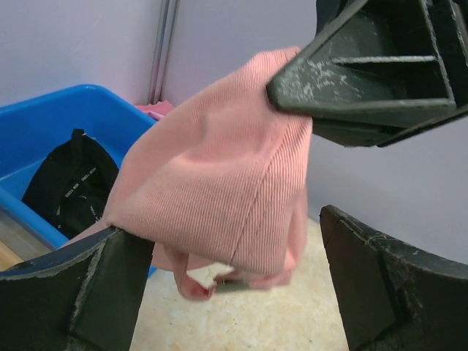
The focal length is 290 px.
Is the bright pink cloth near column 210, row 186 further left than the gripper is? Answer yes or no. yes
